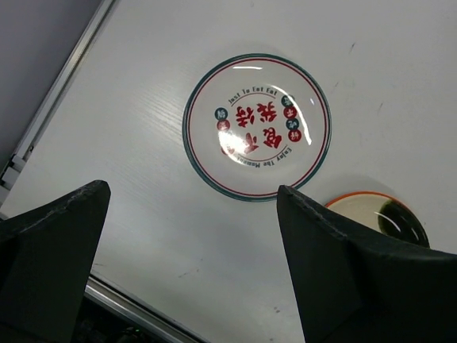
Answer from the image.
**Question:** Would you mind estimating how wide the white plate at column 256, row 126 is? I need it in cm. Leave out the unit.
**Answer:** 18.0

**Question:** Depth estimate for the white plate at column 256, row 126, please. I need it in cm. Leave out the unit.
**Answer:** 39.1

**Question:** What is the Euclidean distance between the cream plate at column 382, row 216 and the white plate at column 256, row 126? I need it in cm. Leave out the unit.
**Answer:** 19.5

